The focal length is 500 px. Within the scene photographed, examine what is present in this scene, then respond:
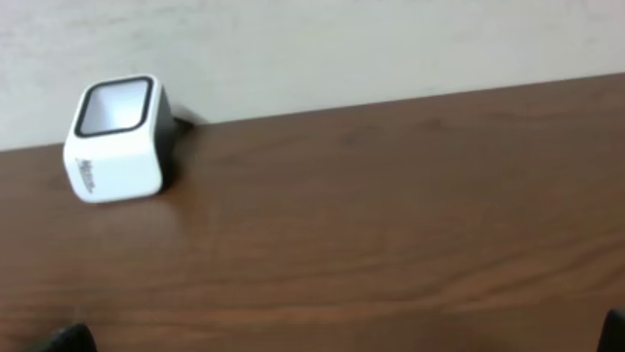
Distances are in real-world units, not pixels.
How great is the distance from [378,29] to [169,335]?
39.7cm

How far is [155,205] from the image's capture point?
0.489 meters

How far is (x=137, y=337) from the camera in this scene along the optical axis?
0.340 m

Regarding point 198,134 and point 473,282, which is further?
point 198,134

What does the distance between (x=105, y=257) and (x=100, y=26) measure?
286 mm

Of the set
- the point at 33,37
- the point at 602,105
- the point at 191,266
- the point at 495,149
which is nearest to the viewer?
the point at 191,266

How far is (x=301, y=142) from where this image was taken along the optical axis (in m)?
0.557

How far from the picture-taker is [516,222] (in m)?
0.379

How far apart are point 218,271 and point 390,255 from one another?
5.21 inches

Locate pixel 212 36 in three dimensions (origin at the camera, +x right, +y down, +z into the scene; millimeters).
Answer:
(-113, -159, 577)

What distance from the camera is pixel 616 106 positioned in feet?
1.691

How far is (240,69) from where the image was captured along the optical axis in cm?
59.6

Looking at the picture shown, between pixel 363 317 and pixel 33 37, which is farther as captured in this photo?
pixel 33 37

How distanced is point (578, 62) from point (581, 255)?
33.9 cm

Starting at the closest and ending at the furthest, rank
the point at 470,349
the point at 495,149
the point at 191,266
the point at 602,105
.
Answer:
the point at 470,349 → the point at 191,266 → the point at 495,149 → the point at 602,105

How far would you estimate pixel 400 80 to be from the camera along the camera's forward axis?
0.599 m

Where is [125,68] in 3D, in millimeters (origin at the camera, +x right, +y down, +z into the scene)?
(-220, -126, 598)

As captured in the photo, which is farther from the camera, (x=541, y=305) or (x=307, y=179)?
(x=307, y=179)

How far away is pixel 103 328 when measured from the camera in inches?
13.90

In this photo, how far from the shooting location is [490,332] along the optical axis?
0.295 metres

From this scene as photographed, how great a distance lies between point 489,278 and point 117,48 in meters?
0.479

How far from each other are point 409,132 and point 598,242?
0.234m

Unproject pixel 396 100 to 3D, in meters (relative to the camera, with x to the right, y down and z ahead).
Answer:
(0.105, -0.093, 0.613)
